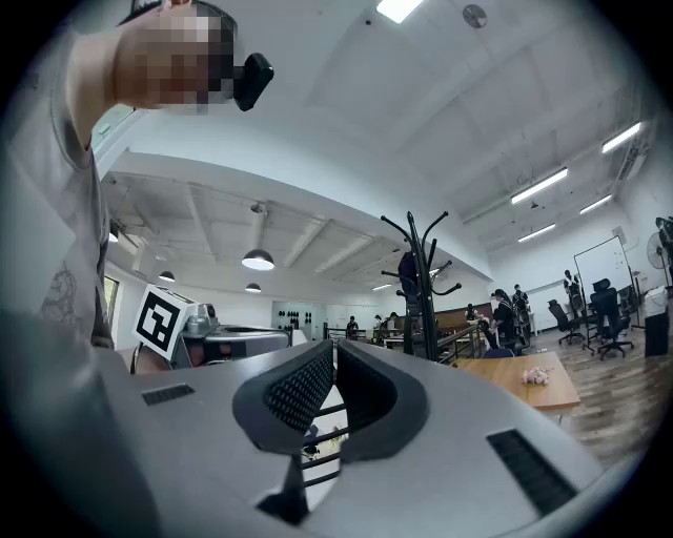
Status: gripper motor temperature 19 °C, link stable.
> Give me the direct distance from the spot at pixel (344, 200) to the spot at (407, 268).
roughly 0.81 meters
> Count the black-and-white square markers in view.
There is one black-and-white square marker.
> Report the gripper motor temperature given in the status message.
The gripper motor temperature is 19 °C.
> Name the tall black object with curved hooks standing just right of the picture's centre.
A coat rack
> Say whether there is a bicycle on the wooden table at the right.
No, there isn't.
